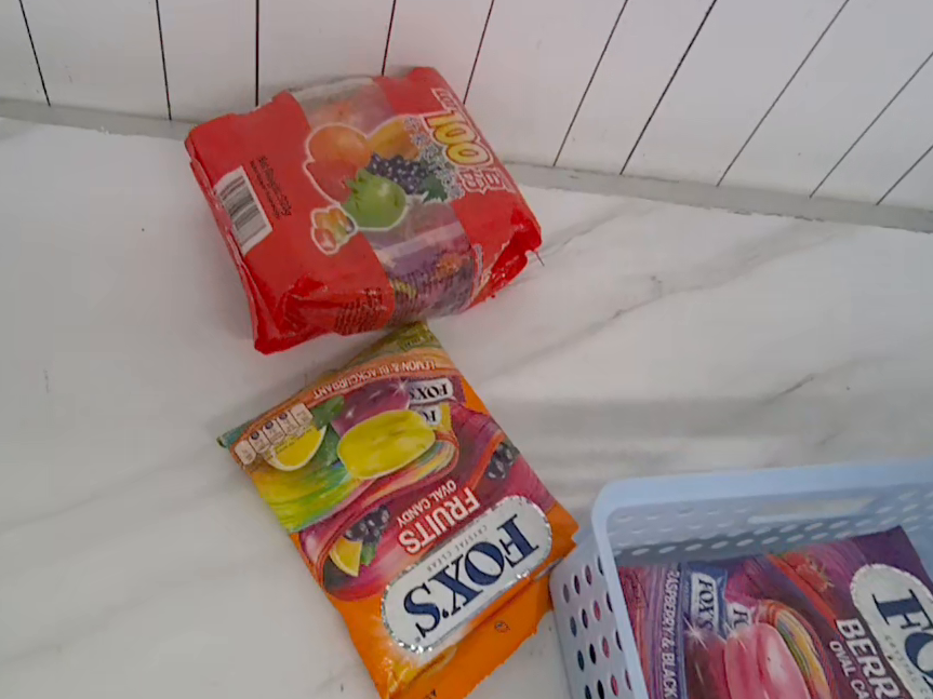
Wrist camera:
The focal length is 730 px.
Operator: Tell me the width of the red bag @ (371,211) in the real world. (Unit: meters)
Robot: The physical width of the red bag @ (371,211) comes out to 0.153 m.
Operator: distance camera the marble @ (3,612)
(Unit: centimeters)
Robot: The camera is separated from the marble @ (3,612) by 32.4 cm.
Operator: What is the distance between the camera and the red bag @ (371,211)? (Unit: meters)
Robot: The red bag @ (371,211) sits 0.377 m from the camera.
